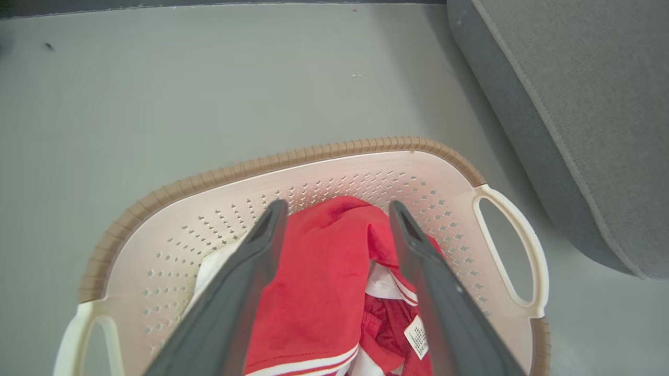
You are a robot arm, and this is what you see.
camera range to the surface at (130, 197) (mm): 283
the surface at (596, 319) z distance from camera (mm): 412
distance from camera to the surface at (95, 102) (mm): 301
